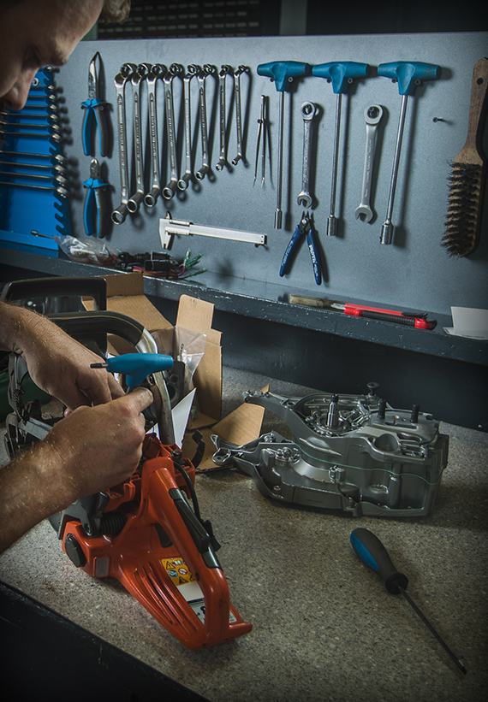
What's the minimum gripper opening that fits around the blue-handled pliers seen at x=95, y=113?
about 1.6 in

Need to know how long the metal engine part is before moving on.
about 10.6 in

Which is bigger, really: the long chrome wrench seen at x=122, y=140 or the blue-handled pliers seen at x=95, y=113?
the long chrome wrench

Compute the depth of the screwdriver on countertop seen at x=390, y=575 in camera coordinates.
about 30.2 in

